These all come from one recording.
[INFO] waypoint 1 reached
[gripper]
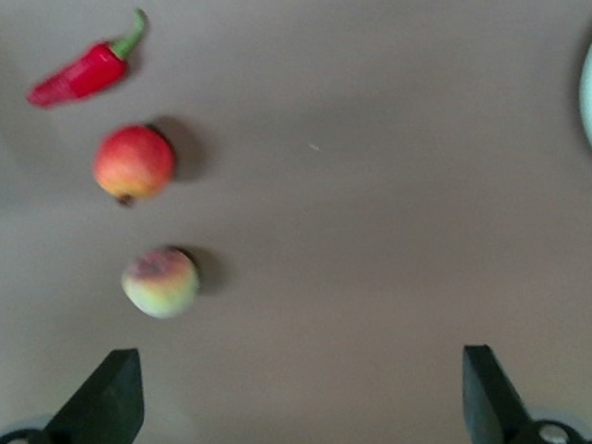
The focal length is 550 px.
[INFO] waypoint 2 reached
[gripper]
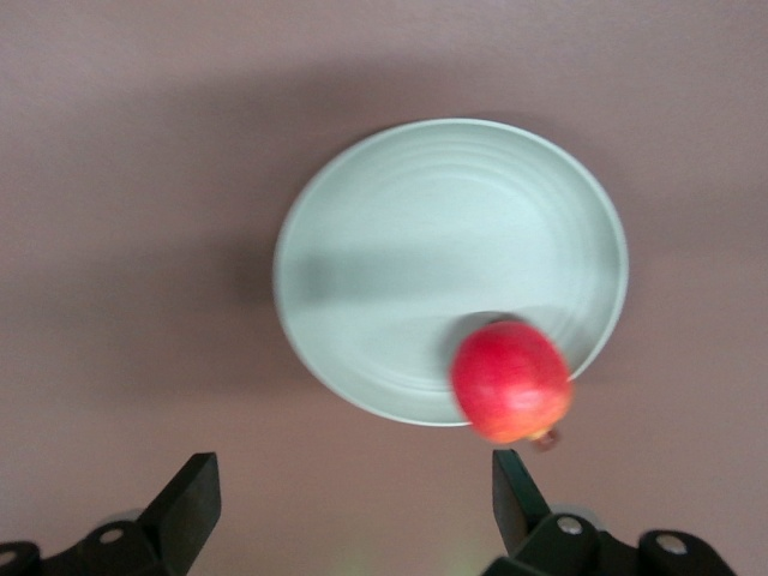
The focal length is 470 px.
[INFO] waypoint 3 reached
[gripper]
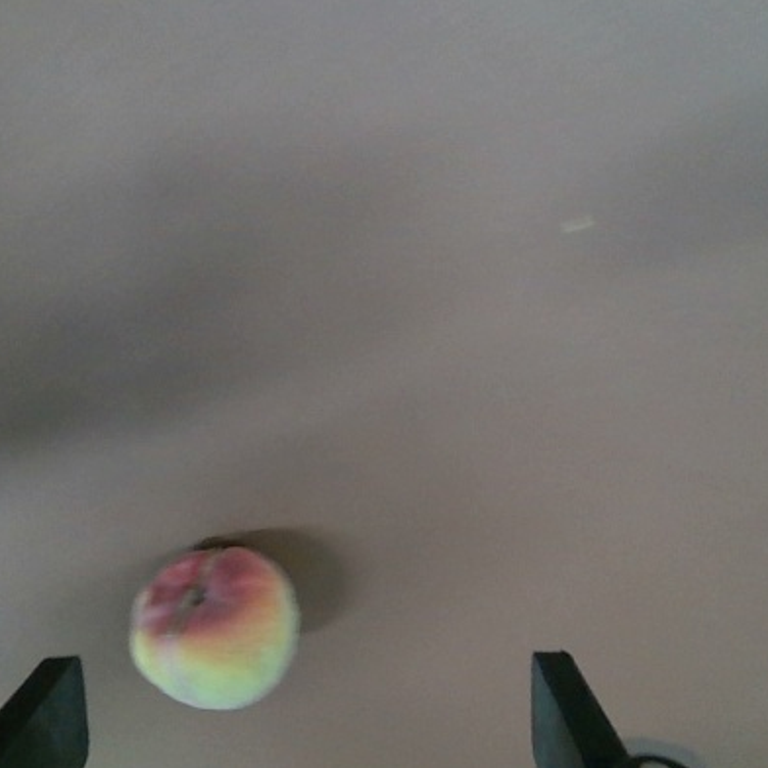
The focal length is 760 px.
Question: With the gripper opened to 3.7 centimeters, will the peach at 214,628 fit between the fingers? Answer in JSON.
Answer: {"value": false}

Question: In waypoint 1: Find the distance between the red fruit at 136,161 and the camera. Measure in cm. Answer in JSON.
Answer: {"value_cm": 54.6}

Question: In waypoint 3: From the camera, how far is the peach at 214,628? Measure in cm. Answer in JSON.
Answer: {"value_cm": 34.6}

